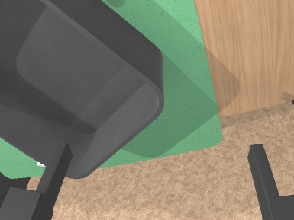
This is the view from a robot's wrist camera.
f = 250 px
The 3D distance between the bin seen at (42, 57) and the surface at (58, 112) comes to 8.1 centimetres.
The 3D distance between the surface at (182, 148) and the surface at (207, 133) comes to 4.3 centimetres.
The 3D distance between the surface at (65, 62) and the surface at (198, 208) comes to 50.3 centimetres.
